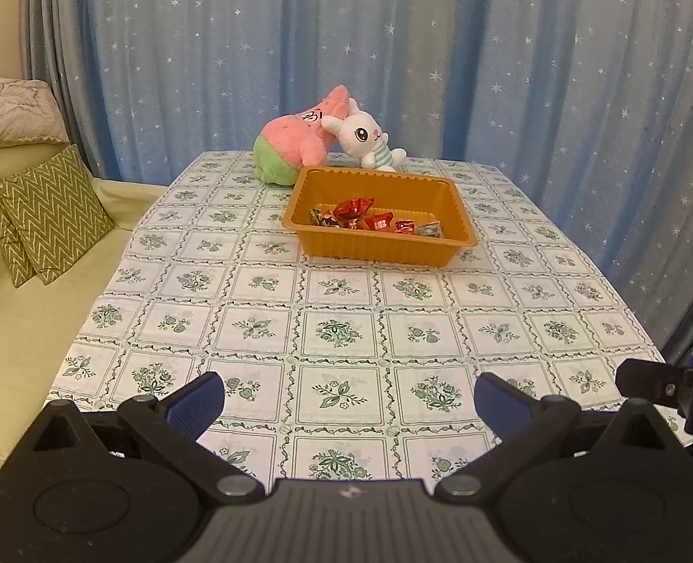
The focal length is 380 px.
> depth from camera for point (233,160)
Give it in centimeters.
86.9 cm.
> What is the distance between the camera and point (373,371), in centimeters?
39.9 cm.
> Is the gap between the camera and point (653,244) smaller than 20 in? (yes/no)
No.
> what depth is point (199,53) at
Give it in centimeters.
94.6 cm.
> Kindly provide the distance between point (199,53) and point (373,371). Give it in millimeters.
1066 mm.
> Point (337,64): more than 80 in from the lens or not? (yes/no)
No.
